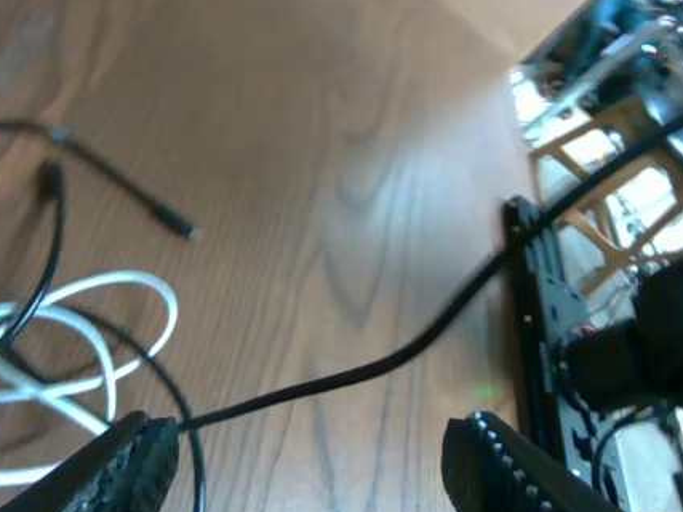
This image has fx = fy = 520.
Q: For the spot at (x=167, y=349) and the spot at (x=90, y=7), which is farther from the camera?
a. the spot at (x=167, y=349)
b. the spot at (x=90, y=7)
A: b.
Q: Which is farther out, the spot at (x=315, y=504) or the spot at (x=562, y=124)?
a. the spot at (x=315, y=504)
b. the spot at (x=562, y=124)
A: b.
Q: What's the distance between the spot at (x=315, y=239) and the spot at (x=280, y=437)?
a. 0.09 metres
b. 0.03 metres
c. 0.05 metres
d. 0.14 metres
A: d.
